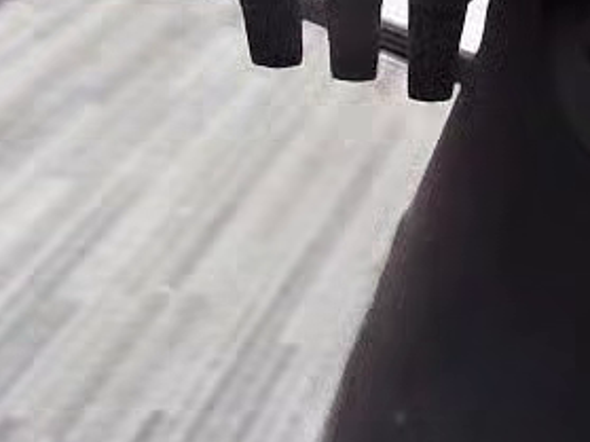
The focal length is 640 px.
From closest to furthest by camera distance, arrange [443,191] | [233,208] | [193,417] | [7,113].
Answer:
[443,191] → [193,417] → [233,208] → [7,113]

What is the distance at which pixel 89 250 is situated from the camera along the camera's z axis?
0.748 meters

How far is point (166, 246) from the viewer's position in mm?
743

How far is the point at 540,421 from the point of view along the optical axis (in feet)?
0.399

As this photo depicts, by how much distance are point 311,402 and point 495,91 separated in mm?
577

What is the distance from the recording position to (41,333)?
27.78 inches

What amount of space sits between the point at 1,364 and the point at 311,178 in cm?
34.5

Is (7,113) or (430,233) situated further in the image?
(7,113)

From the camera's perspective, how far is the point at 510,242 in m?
0.103

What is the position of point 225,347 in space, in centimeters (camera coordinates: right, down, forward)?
(-6.3, 12.2, 67.7)

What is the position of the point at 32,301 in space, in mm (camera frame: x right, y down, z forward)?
(-251, 74, 724)

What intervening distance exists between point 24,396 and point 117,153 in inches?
10.87

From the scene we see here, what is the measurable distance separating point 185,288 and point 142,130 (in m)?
0.227

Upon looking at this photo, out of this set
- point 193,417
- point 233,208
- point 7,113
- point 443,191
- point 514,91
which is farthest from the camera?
point 7,113

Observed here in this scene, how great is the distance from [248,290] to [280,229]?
78 millimetres

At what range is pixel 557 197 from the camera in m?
0.093

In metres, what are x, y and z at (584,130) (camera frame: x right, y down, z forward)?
(0.041, -0.012, 0.084)

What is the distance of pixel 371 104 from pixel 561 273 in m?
0.741

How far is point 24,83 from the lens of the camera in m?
0.882

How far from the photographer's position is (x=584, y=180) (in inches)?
3.47

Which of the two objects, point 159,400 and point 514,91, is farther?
point 159,400

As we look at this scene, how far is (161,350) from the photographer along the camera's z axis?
26.89 inches

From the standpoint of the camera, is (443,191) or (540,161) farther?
(443,191)
